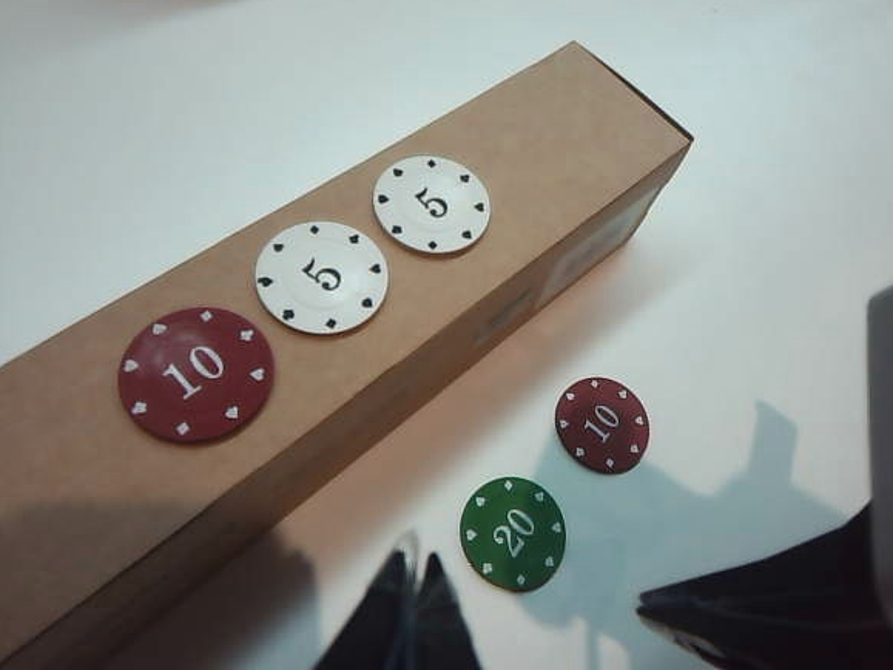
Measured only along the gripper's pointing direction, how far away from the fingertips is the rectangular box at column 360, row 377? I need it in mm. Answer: 99 mm
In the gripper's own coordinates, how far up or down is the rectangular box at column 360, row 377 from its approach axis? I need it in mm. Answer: down: 36 mm
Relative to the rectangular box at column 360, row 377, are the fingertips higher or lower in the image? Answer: lower
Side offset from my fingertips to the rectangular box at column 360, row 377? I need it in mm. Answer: left: 26 mm
